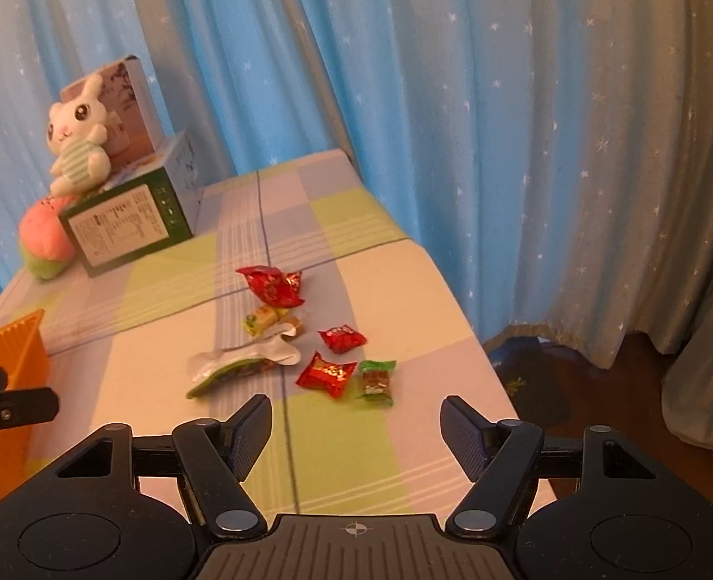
Tell me how far into the scene point column 598, row 366 sits, measured from the camera. Answer in meters. 1.13 metres
the depth at point column 556, row 38? Answer in meters. 0.64 metres
Determine whether point column 312, row 35 is positioned at a distance of less than 0.3 metres from the camera. Write 1 for yes and 0 for no. 0
Please report the distance between the lens and point column 75, row 281. Answer in meters. 0.59 metres
How far off is point column 104, row 109 from whoever took this picture? Answer in meters. 0.52 metres
How far does the camera sit from point column 486, row 36? Answer in meters. 0.66 metres
Looking at this photo, what's the depth of point column 700, row 350? Answer in meters. 0.81 metres
How far is point column 104, row 109 away from point column 556, row 38? Answer in meters. 0.84 metres
